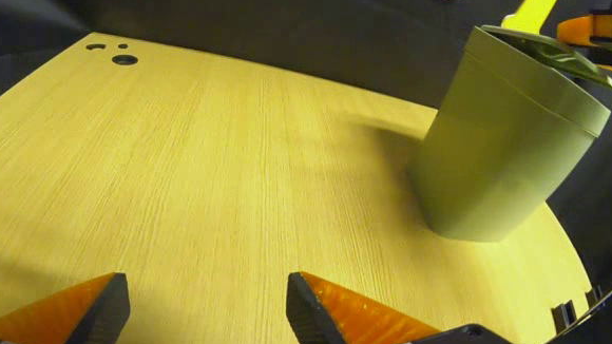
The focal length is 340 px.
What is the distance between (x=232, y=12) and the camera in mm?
592

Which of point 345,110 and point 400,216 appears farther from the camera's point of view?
point 345,110

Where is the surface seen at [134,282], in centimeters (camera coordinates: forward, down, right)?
(26.6, 12.1, -14.7)

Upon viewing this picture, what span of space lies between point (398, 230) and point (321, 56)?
0.45m

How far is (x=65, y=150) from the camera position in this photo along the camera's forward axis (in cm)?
34.1

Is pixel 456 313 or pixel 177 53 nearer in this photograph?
pixel 456 313

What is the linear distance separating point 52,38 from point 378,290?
2.702 feet

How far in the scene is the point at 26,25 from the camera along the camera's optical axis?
0.47 meters

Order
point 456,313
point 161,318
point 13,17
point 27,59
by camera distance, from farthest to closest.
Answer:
point 27,59 → point 13,17 → point 456,313 → point 161,318

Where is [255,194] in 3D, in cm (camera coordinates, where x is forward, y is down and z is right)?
(41.8, 3.2, -6.2)

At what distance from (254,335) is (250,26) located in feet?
2.02

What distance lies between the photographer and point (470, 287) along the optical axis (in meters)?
0.41

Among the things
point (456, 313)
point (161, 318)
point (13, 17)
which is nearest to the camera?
point (161, 318)

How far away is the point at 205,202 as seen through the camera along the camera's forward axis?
14.81 inches

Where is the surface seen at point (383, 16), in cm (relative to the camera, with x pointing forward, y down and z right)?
(62.4, -35.0, 18.2)

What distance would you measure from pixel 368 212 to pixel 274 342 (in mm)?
248

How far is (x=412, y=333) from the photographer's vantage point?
0.348 ft

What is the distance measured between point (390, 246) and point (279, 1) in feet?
1.74

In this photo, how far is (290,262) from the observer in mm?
358

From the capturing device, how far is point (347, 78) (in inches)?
29.34

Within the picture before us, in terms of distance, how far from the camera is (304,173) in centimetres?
48.8

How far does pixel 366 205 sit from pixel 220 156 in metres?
0.22
